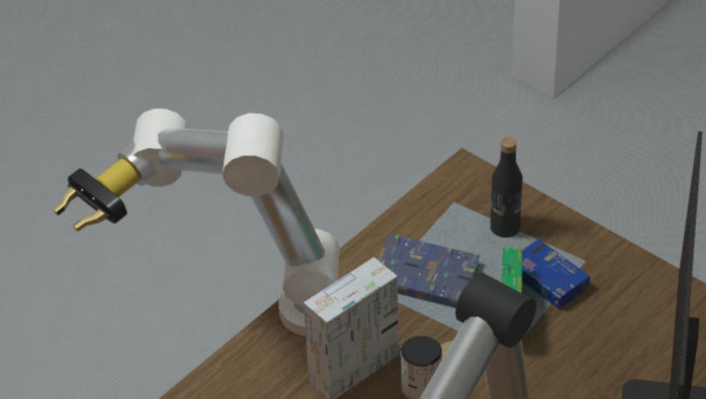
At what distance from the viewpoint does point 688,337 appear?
3266mm

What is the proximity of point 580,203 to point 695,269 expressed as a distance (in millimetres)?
348

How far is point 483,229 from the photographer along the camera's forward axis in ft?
12.648

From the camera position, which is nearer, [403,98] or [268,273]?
[268,273]

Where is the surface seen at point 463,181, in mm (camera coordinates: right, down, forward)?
(225, -37, 3954)

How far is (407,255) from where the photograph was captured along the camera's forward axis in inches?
148.64

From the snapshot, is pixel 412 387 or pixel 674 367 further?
pixel 412 387

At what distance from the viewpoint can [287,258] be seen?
11.662 feet

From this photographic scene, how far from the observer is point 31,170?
4.971 m

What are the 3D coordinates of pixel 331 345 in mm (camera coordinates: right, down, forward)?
(-38, 260, 3445)

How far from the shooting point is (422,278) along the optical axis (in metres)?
3.730

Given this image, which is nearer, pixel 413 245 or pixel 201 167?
pixel 201 167

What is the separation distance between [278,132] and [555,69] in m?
1.763

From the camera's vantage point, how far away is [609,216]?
15.748 ft

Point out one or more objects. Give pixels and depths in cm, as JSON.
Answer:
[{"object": "can", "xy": [419, 364], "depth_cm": 346.3}, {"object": "bottle", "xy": [506, 192], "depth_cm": 374.9}]

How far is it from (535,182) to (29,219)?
1.274 metres

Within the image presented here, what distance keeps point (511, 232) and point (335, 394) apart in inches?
21.09

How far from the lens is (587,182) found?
488.9 centimetres
